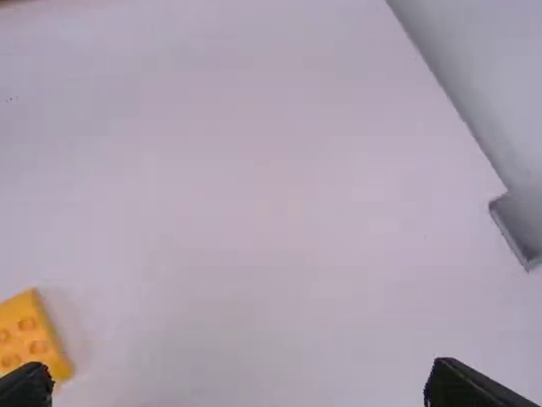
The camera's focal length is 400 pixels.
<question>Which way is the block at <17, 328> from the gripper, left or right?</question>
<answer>left</answer>
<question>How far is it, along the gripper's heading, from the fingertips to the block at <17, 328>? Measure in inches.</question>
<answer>4.6</answer>
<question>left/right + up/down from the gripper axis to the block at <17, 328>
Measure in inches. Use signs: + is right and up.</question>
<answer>(-5.3, -3.1)</answer>
